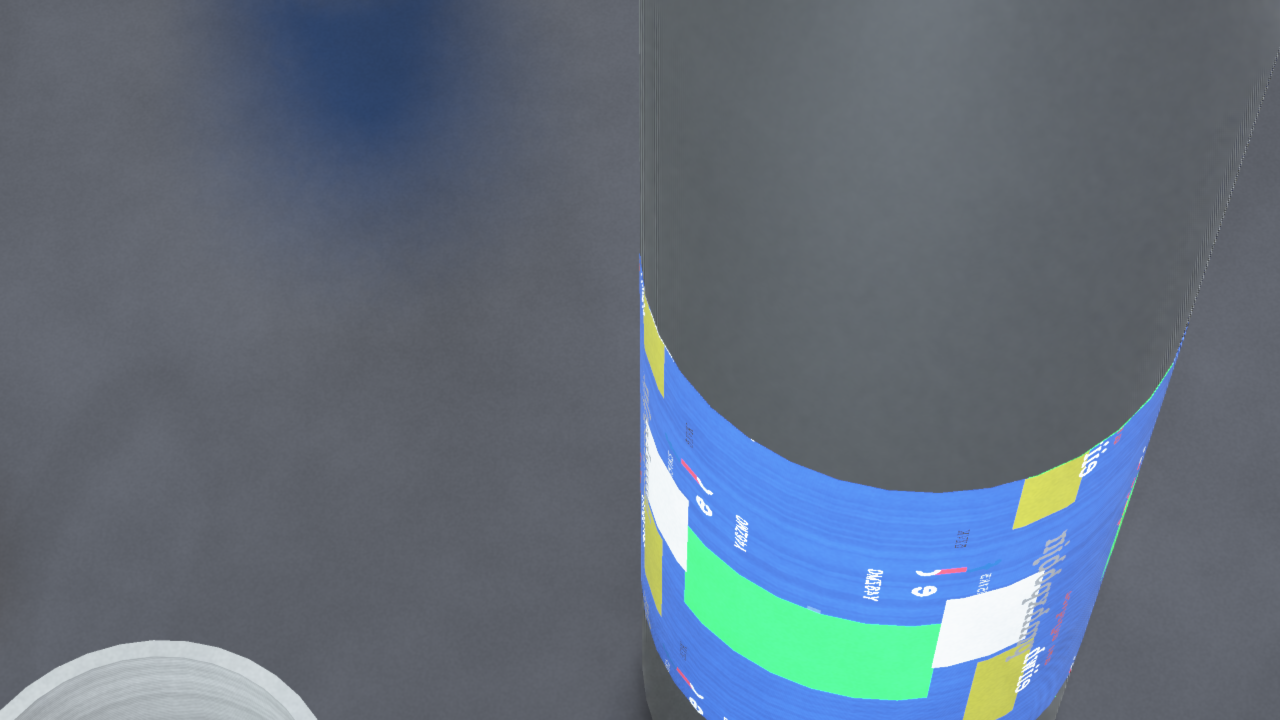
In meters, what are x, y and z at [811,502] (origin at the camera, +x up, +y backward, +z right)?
(-0.022, -0.395, 0.026)

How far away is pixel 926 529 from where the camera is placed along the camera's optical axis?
1.295 feet

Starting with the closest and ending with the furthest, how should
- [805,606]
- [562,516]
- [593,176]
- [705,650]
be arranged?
[805,606], [705,650], [562,516], [593,176]

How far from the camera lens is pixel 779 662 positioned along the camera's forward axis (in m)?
0.447

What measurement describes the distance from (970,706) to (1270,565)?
0.122m

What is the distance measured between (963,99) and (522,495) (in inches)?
10.40

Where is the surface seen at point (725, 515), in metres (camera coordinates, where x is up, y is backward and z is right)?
(-0.025, -0.416, 0.014)

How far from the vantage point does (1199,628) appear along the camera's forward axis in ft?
1.784

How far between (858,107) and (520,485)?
25.8 cm

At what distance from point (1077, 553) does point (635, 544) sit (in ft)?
0.492

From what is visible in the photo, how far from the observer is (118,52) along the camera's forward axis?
0.626 meters

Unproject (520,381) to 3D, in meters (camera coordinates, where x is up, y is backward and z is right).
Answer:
(-0.005, -0.576, -0.027)

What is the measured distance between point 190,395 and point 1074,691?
20.5cm

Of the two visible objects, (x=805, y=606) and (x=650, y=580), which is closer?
(x=805, y=606)

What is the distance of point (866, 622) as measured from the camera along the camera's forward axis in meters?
0.424

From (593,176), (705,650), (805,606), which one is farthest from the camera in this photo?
(593,176)

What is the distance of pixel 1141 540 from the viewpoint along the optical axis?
55.5cm

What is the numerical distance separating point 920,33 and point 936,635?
0.147 meters

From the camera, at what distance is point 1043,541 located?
0.409 metres

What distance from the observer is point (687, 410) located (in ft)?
1.320

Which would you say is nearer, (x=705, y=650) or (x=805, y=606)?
(x=805, y=606)

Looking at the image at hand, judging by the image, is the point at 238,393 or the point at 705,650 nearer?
the point at 705,650

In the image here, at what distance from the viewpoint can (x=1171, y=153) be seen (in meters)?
0.322
